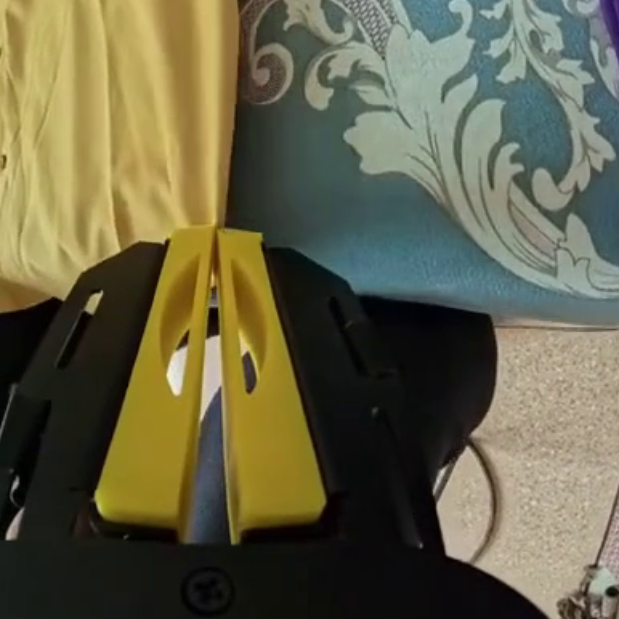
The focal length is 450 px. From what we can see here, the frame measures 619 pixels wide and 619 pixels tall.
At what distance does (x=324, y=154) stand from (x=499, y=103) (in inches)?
3.09

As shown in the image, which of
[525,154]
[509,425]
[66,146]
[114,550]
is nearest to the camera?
[114,550]

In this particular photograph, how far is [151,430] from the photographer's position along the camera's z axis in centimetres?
6.9

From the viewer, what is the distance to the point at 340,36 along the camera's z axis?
18.2 centimetres

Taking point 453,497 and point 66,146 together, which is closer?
point 66,146

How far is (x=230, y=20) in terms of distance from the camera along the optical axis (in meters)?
0.18

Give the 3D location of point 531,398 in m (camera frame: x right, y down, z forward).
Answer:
(0.359, 0.147, 0.692)

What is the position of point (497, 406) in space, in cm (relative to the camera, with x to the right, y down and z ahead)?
(31.4, 16.2, 72.3)

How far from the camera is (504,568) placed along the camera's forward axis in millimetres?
753

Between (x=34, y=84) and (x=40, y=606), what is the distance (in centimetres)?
40.1

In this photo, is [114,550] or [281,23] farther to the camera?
[281,23]

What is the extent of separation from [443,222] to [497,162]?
0.03 metres

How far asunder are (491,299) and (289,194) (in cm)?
10.4

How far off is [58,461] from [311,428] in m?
0.04

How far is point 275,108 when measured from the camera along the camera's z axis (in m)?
0.20

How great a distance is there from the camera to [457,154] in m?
0.17

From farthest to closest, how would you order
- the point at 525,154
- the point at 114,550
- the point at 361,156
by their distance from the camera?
the point at 361,156 → the point at 525,154 → the point at 114,550

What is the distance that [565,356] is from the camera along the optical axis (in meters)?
0.66

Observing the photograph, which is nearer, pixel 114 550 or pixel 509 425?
pixel 114 550

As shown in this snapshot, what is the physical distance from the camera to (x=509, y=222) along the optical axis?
16.6 centimetres

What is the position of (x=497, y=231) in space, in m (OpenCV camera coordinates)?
(0.075, -0.028, 0.170)

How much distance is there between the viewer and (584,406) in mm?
651

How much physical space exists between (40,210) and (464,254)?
309 millimetres
